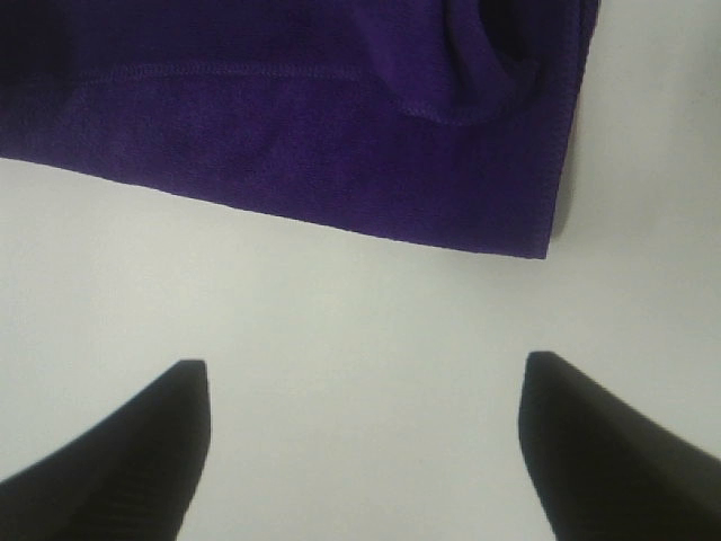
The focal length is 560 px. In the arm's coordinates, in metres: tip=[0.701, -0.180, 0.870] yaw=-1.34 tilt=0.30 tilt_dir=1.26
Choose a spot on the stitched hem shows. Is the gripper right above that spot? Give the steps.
Stitched hem shows: at (283, 125)
Going straight down, the gripper lands at: (431, 263)
Offset right in the image ≈ -0.066 m
Offset up in the image ≈ 0.058 m
Image right, in the arm's axes = (cos(yaw), sin(yaw)) = (cos(-1.34), sin(-1.34)) = (0.229, -0.973)
Image up, in the arm's axes = (-sin(yaw), cos(yaw)) = (0.973, 0.229)
Move = offset right × image right + offset up × image up = -0.066 × (0.229, -0.973) + 0.058 × (0.973, 0.229) = (0.041, 0.077) m
Target = tip + move = (0.701, -0.180) + (0.041, 0.077) = (0.742, -0.103) m
Length of the move = √(0.041² + 0.077²) = 0.087 m
Lined up (within 0.02 m)? 0.087 ≥ 0.02, so no
